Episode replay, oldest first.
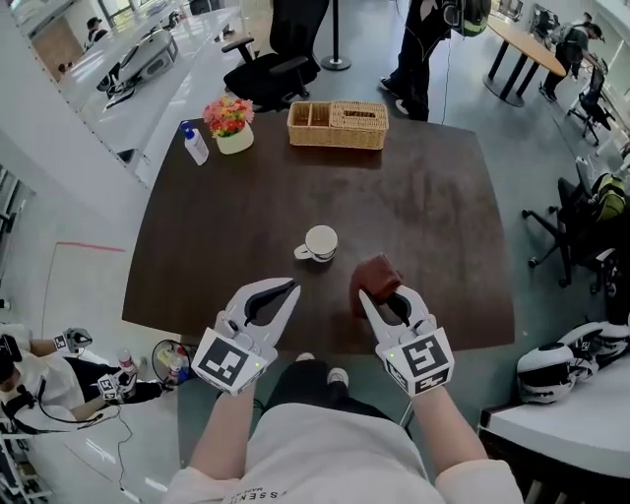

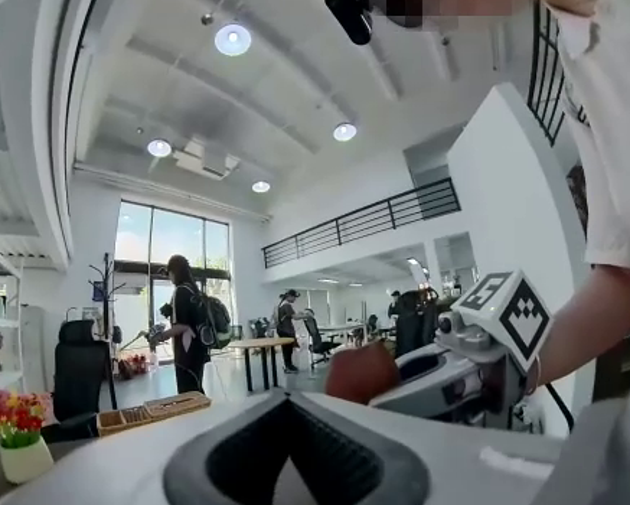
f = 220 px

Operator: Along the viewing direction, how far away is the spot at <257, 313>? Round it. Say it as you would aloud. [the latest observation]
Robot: Twenty-three feet
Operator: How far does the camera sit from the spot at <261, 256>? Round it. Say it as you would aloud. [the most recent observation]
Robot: Twenty-six feet
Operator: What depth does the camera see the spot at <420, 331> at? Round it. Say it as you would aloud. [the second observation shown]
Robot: Five feet
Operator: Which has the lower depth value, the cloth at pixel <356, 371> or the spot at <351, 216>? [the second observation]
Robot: The cloth at pixel <356, 371>
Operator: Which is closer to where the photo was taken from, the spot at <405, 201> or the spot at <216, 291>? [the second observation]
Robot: The spot at <405, 201>
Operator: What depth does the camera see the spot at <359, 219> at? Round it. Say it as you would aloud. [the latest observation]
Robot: Nineteen feet
